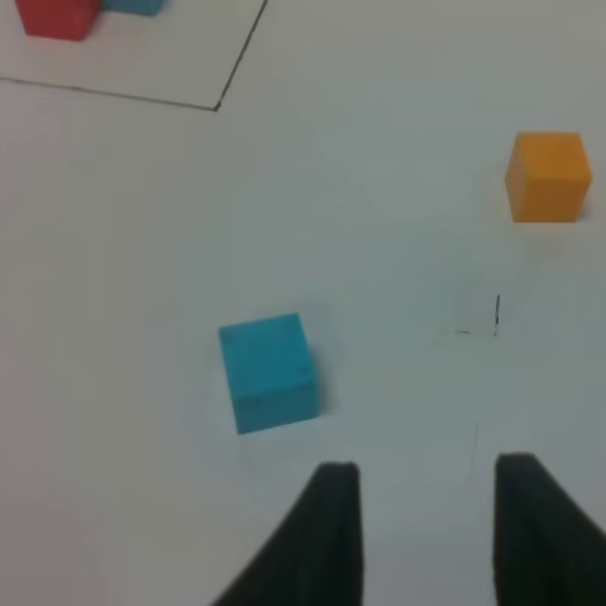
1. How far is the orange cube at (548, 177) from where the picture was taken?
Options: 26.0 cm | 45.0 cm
45.0 cm
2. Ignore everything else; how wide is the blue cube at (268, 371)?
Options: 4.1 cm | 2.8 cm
4.1 cm
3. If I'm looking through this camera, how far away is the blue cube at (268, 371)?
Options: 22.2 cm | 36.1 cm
36.1 cm
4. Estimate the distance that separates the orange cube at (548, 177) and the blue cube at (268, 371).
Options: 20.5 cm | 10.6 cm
20.5 cm
